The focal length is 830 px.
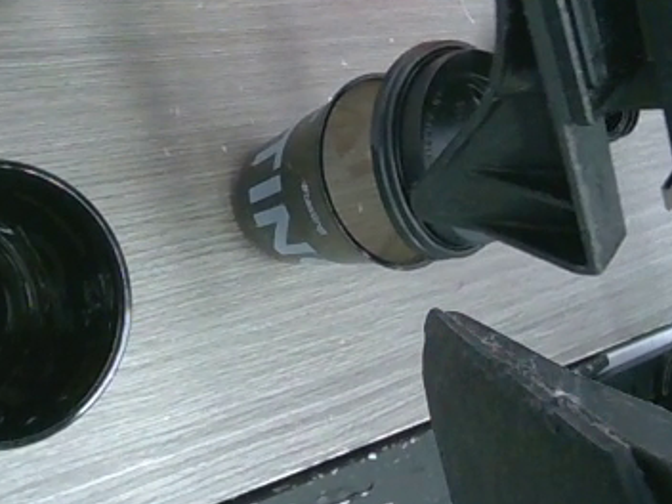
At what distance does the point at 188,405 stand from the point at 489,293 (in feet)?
0.746

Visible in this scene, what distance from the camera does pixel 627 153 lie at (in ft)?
2.163

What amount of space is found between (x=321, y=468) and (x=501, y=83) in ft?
0.877

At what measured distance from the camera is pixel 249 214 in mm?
410

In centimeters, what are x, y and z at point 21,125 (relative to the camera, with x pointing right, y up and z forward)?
(-14.4, 5.8, 35.9)

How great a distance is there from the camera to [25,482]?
1.126 feet

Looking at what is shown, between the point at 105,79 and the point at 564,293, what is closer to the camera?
the point at 105,79

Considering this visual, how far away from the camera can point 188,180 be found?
41.2cm

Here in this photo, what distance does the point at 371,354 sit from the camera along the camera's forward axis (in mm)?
476

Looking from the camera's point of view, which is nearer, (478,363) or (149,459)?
(478,363)

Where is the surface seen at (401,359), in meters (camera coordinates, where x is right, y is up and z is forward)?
(0.035, -0.062, 0.491)

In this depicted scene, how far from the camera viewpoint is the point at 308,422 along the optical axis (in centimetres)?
44.3

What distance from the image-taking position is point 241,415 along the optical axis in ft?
1.369

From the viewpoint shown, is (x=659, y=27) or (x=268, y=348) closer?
(x=659, y=27)

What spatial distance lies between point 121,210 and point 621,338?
15.48 inches

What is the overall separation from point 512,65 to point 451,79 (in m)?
0.091

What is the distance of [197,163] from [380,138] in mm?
131

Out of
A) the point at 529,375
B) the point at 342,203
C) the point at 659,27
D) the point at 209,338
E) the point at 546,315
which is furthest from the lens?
the point at 546,315

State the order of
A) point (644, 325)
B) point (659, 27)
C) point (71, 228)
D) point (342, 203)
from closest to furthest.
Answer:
1. point (659, 27)
2. point (71, 228)
3. point (342, 203)
4. point (644, 325)

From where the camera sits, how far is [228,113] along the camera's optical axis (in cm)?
43.3

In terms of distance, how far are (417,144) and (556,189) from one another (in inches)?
2.64

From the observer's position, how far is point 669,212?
68.5cm

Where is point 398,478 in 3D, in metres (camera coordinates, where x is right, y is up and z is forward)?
(0.032, -0.126, 0.478)
